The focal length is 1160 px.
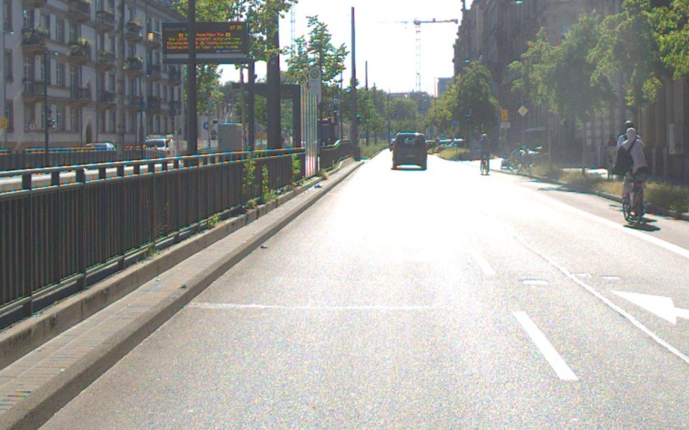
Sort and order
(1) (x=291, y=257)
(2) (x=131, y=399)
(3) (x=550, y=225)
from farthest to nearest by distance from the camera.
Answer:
(3) (x=550, y=225)
(1) (x=291, y=257)
(2) (x=131, y=399)

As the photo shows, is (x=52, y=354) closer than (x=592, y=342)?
Yes

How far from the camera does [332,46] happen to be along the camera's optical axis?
46.0 m

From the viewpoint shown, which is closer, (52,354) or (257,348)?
(52,354)

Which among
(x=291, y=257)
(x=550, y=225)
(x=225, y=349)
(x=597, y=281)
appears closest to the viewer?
(x=225, y=349)

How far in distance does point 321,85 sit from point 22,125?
42.2 meters

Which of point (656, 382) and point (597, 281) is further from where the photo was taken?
point (597, 281)

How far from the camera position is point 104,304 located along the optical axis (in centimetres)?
962

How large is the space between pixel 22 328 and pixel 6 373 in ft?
1.89

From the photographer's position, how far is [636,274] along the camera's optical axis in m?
13.6

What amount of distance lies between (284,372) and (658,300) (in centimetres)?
503

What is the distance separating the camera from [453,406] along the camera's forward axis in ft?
22.5

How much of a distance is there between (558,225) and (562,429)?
14939 millimetres

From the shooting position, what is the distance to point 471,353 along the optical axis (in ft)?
28.3

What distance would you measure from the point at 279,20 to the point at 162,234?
539 inches

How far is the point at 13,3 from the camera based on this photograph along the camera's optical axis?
77.5 m

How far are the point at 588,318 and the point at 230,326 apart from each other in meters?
3.16

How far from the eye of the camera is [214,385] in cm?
737

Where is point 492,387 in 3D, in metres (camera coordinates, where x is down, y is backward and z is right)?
(1.03, -7.36, 0.93)

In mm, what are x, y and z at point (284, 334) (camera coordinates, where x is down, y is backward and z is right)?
(890, -9282, -470)

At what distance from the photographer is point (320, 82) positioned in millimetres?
42722

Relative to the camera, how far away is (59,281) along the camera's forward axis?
874cm

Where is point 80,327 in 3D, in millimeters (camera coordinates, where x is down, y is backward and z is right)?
(797, -8873, -1967)
